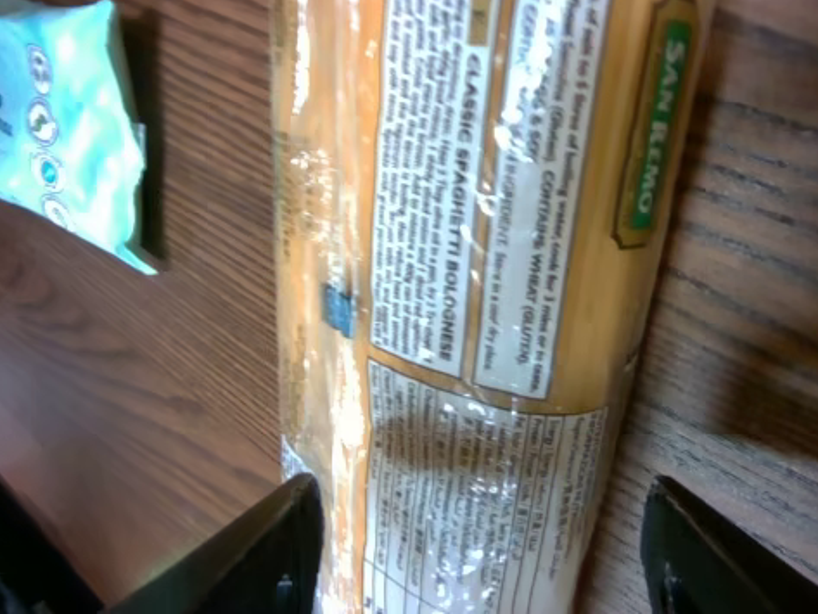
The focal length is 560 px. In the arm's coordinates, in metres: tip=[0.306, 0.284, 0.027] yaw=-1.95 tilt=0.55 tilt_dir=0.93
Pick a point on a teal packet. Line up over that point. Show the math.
Teal packet: pixel (47, 149)
Spot straight below the gripper: (487, 496)
Error right in the picture ≈ -0.166 m
Error up in the picture ≈ 0.054 m
Picture right, in the arm's axes = (cos(yaw), sin(yaw)) = (cos(-1.95), sin(-1.95)) = (-0.370, -0.929)
Picture up, in the arm's axes = (-sin(yaw), cos(yaw)) = (0.929, -0.370)
Move = error right · picture right + error up · picture up = -0.166 · (-0.370, -0.929) + 0.054 · (0.929, -0.370) = (0.112, 0.134) m
Target = tip + move = (0.306, 0.284) + (0.112, 0.134) = (0.418, 0.418) m
Distance to move = √(0.112² + 0.134²) = 0.175 m
Lined up before moving (within 0.02 m)? 0.175 ≥ 0.02, so no
